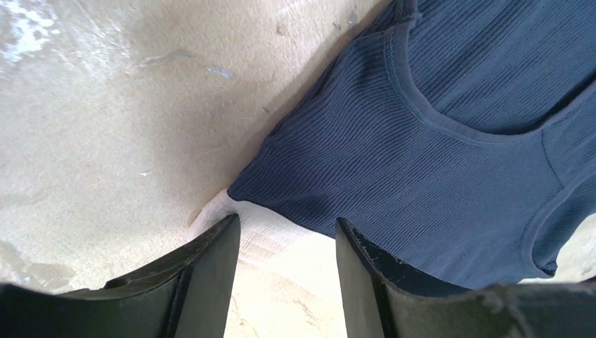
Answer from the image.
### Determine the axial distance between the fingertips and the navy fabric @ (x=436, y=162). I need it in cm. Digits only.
3.2

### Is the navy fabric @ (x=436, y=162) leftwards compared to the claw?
no

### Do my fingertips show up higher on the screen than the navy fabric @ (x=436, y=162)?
no

